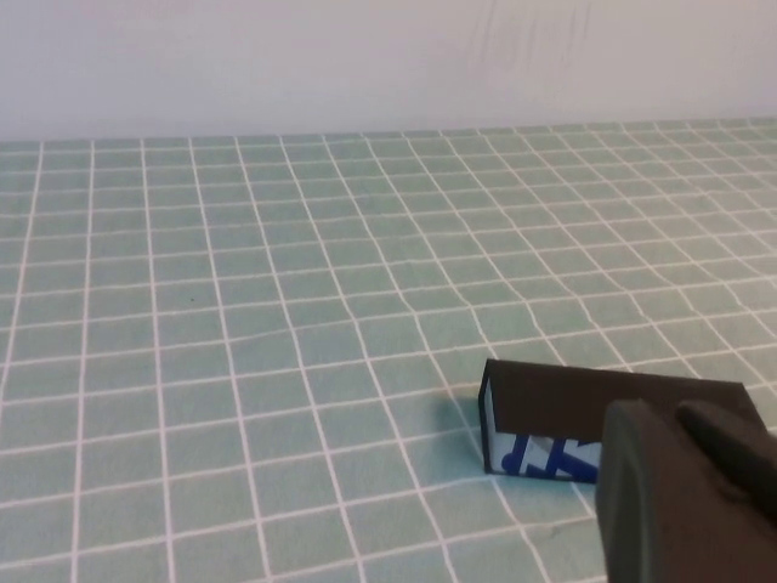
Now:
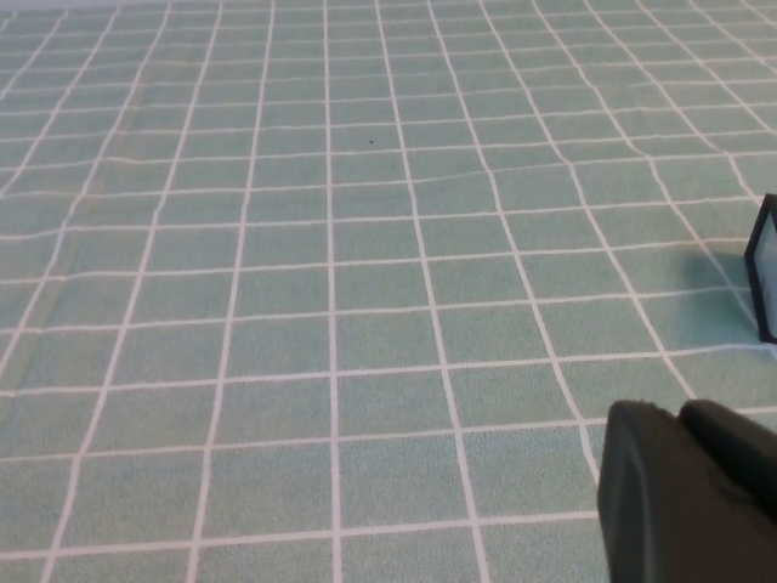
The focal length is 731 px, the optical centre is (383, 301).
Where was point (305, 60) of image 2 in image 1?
[127, 210]
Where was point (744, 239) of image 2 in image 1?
[478, 384]
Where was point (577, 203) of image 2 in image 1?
[360, 356]
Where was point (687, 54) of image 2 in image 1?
[448, 204]
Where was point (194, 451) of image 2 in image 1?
out of view
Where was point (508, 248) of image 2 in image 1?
[307, 402]
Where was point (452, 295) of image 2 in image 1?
[263, 452]
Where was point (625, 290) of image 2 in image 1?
[394, 436]
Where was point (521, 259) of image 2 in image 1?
[318, 412]
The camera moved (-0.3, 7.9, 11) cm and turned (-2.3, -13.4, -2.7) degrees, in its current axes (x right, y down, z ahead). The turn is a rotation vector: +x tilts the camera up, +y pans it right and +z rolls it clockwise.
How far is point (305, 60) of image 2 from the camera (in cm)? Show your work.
Same point in image 1: (127, 210)
Lens distortion: small
With the camera's turn undone = (127, 210) rotated by (2.3, 13.4, 2.7) degrees = (311, 178)
Parallax in y = 178 - 60 = 118 px
Pixels from centre = 178 - 301 = -123 px
Depth = (focal length × move down - pixels from centre × move ahead) / parallax = (731 × 7.9 - (-123) × 11) / 118 = (5774.9 - (-1353)) / 118 = 7127.9 / 118 = 60.4 cm
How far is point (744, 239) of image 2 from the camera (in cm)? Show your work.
Same point in image 1: (478, 384)
Lens distortion: small
With the camera's turn undone = (478, 384) rotated by (2.3, 13.4, 2.7) degrees = (656, 367)
Parallax in y = 367 - 239 = 128 px
Pixels from centre = 367 - 301 = 66 px
Depth = (focal length × move down - pixels from centre × move ahead) / parallax = (731 × 7.9 - 66 × 11) / 128 = (5774.9 - 726) / 128 = 5048.9 / 128 = 39.4 cm
